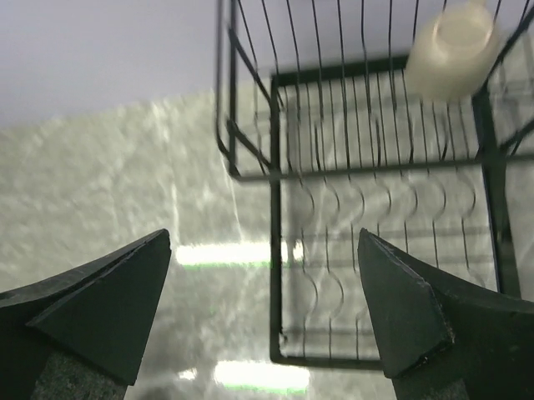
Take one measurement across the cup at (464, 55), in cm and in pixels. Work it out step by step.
Real size ~ 6.1 cm
Opposite edges: (419, 32), (490, 68)
Size in pixels = sqrt((490 - 419)**2 + (68 - 32)**2) = 80 px
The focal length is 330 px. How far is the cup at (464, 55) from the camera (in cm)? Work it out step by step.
Depth = focal length * real size / size in pixels = 330 * 6.1 / 80 = 25.2 cm
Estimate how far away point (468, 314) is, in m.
0.063
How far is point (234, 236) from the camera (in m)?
0.526
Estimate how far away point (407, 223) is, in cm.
46.2
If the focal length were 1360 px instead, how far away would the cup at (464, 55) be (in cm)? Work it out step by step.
Depth = focal length * real size / size in pixels = 1360 * 6.1 / 80 = 103.7 cm
